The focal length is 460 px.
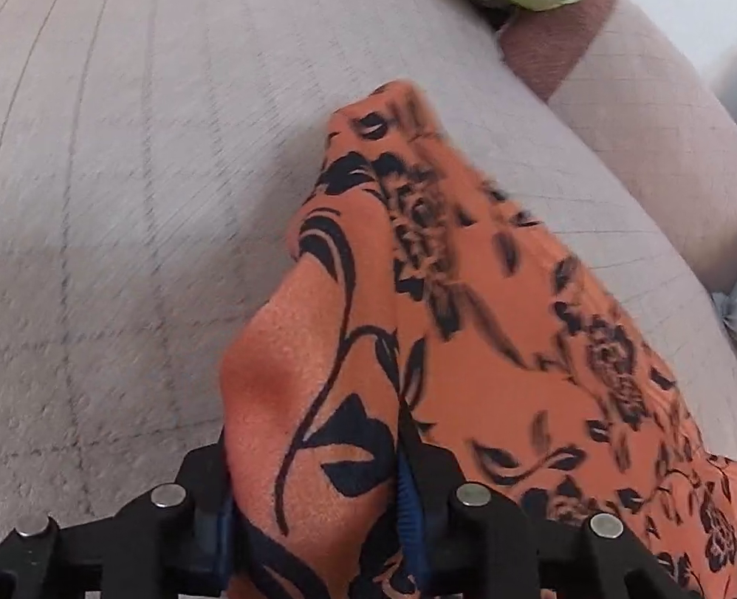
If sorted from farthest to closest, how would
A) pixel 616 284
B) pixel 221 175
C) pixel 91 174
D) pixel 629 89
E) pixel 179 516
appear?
1. pixel 629 89
2. pixel 616 284
3. pixel 221 175
4. pixel 91 174
5. pixel 179 516

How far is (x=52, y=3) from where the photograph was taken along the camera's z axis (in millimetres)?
181

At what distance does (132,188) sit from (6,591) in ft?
0.49

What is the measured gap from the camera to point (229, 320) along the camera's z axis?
157 mm

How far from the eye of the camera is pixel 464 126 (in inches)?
13.68

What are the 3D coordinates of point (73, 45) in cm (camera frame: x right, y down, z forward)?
(-15.1, -13.6, 17.4)

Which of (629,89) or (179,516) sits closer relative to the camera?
(179,516)

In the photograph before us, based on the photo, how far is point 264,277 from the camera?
0.571 feet

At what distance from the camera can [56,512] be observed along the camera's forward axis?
0.316ft

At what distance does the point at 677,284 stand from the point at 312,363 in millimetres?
610

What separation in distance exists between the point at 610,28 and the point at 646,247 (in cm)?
28.7

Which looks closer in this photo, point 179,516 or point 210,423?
point 179,516

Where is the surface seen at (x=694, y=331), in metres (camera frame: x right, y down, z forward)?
(0.430, 0.042, 0.483)

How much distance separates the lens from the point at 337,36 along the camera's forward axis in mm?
314

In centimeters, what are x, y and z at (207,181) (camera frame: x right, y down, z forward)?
(-6.8, -5.1, 18.1)

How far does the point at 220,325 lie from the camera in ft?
0.51

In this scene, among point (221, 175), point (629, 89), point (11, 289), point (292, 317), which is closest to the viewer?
point (292, 317)

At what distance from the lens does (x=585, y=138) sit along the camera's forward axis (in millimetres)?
522

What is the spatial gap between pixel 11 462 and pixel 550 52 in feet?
2.05

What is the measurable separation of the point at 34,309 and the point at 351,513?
0.383 ft

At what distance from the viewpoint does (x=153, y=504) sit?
70mm

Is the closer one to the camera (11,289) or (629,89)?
(11,289)

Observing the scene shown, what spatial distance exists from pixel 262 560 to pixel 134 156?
16.1 cm
